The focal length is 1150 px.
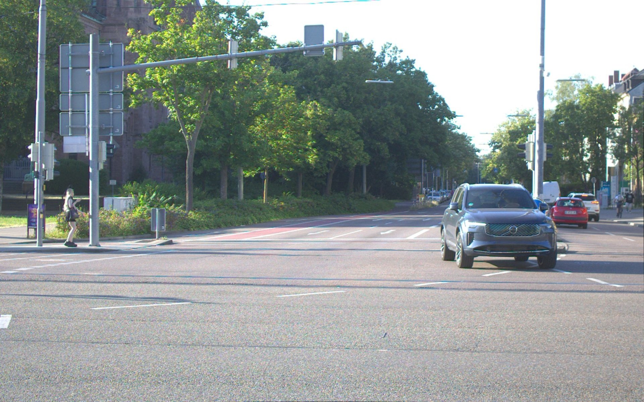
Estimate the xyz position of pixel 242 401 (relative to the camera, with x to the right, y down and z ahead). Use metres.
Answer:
(-0.54, 1.43, 8.10)

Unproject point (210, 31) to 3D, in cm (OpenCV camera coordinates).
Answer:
(-555, -835, 5831)

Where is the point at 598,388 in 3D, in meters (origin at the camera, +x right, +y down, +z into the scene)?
(2.10, 1.44, 8.68)

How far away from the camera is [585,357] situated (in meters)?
10.3

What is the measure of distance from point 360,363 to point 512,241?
13557mm

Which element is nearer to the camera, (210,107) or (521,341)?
(521,341)

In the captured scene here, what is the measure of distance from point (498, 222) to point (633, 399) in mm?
14684

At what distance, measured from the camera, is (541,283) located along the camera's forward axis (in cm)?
1975

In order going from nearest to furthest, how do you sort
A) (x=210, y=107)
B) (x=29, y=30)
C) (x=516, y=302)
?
(x=516, y=302) → (x=210, y=107) → (x=29, y=30)

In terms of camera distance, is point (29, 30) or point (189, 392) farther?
point (29, 30)

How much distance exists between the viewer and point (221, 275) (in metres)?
20.7

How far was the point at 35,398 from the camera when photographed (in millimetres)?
8160

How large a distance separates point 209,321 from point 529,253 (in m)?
11.2

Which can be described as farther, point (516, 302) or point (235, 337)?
point (516, 302)

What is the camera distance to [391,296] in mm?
16605

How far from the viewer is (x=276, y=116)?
215ft

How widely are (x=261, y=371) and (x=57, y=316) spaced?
4.59m

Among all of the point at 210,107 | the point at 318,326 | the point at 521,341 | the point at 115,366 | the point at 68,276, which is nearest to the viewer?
the point at 115,366

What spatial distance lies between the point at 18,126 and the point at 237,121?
12.3 metres

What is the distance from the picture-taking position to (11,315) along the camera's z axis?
13335mm

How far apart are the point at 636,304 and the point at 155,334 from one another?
7.31 m

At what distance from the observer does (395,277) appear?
2054 cm

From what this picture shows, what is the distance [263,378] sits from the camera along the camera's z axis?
889 cm
